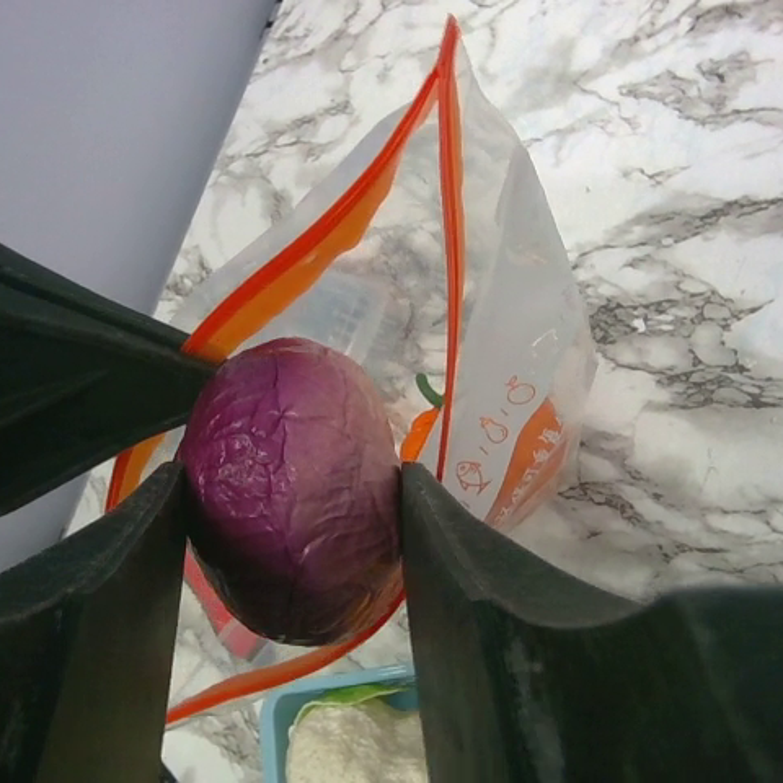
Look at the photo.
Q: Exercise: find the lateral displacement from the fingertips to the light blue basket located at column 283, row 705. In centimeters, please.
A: Just about 1.5 cm left.
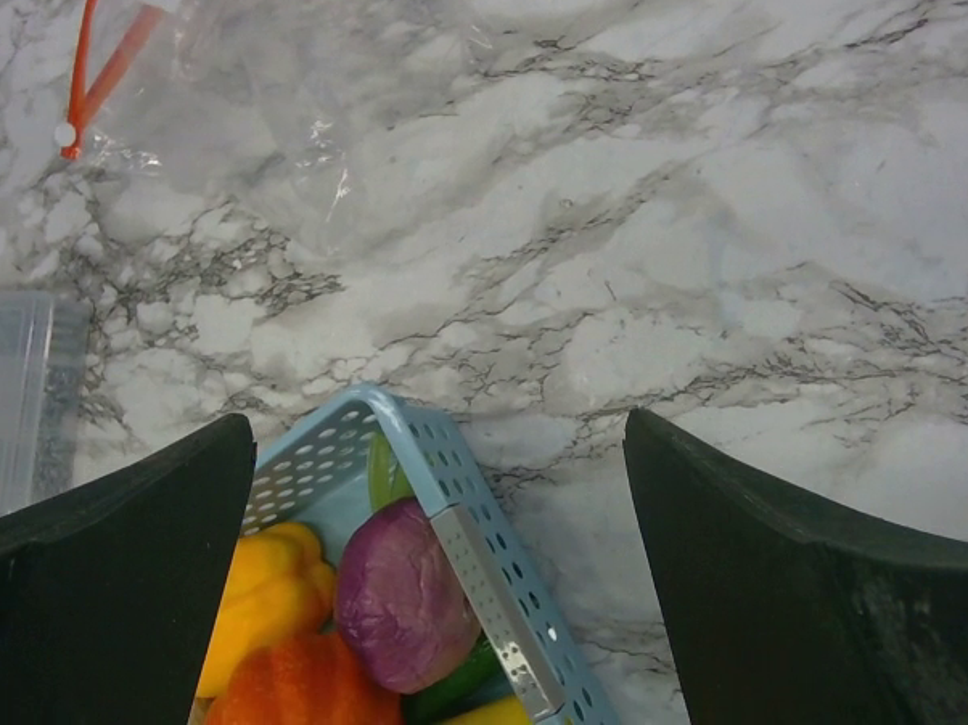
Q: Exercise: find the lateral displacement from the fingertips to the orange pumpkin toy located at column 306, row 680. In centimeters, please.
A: Just about 5.6 cm left.
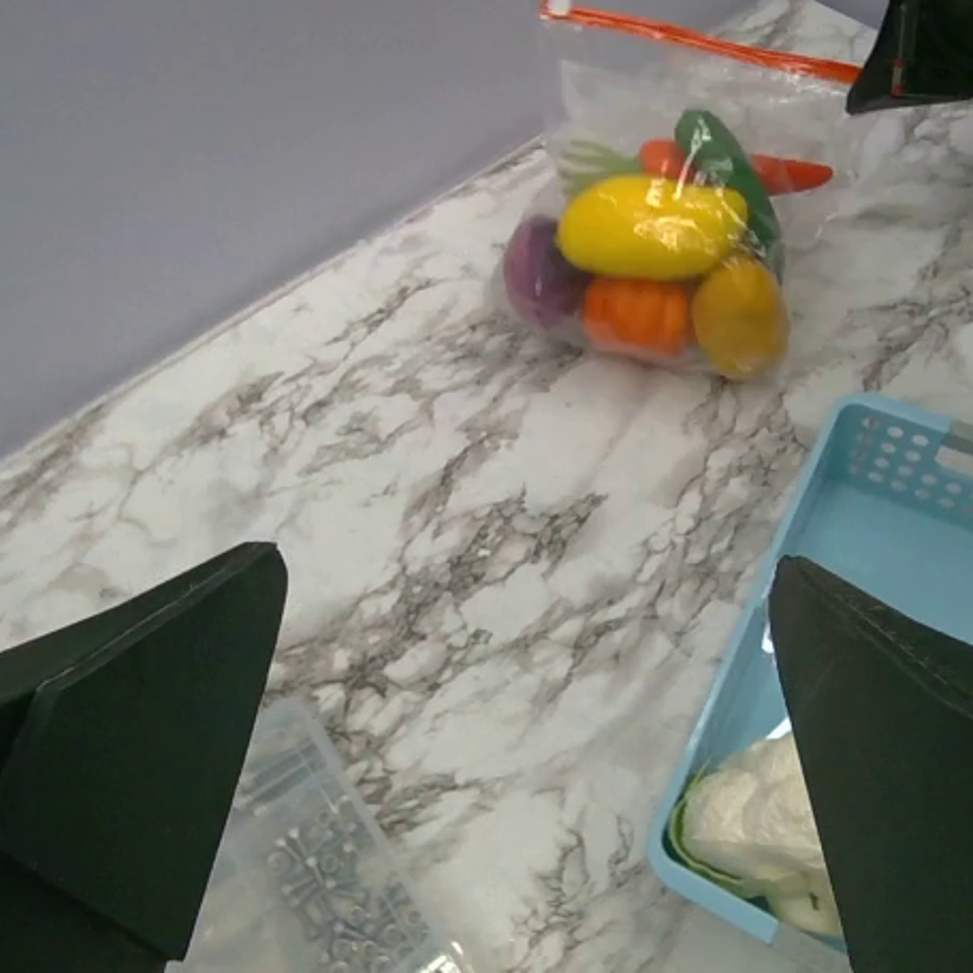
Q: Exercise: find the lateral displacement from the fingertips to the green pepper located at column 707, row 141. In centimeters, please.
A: Just about 10.3 cm right.
